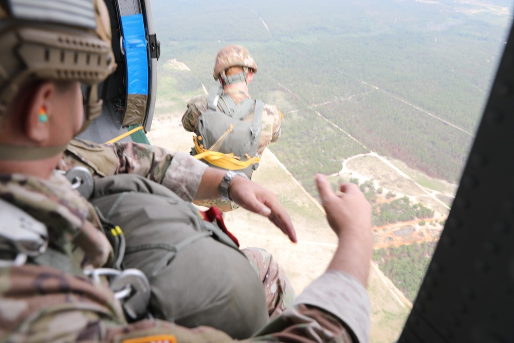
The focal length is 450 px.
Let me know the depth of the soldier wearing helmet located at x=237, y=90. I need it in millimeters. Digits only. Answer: 2611
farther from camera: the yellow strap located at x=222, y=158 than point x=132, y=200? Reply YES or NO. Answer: YES
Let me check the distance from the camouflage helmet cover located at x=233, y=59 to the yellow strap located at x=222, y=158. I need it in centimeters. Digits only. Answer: 56.7
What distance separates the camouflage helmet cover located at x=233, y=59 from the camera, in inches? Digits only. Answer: 100.3
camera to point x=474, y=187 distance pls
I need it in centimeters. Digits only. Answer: 79.3
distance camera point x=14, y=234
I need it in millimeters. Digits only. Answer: 847
